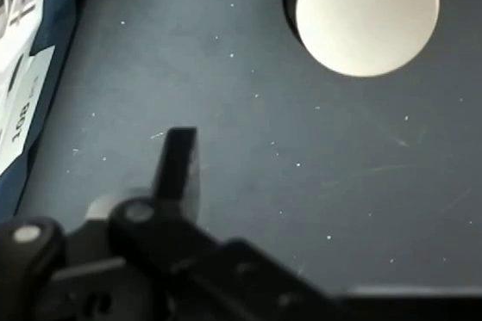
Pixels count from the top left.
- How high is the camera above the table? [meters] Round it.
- 0.35m
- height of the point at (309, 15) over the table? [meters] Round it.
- 0.12m
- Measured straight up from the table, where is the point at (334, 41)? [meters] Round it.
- 0.12m
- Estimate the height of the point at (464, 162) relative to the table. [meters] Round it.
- 0.00m
